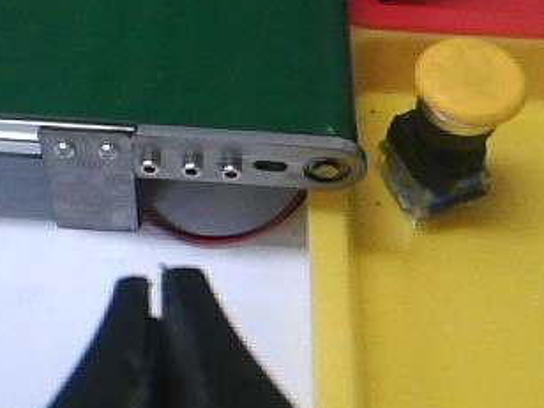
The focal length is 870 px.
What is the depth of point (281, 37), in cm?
32.3
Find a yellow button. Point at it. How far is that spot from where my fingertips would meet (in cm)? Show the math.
Where the fingertips would meet: pixel (174, 341), depth ≈ 11.7 cm
Yellow button: pixel (468, 80), depth ≈ 30.0 cm
Ahead = object depth - fingertip depth = 30.0 - 11.7 = 18.3 cm
Right of the fingertips ≈ 10.6 cm
Down from the fingertips ≈ -4.0 cm
Distance = √(ahead² + right² + down²) = √(18.3² + 10.6² + (-4.0)²) = 21.5 cm
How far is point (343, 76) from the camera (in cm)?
31.3
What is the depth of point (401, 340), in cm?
32.5
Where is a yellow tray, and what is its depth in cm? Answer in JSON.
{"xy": [520, 348], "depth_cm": 32.3}
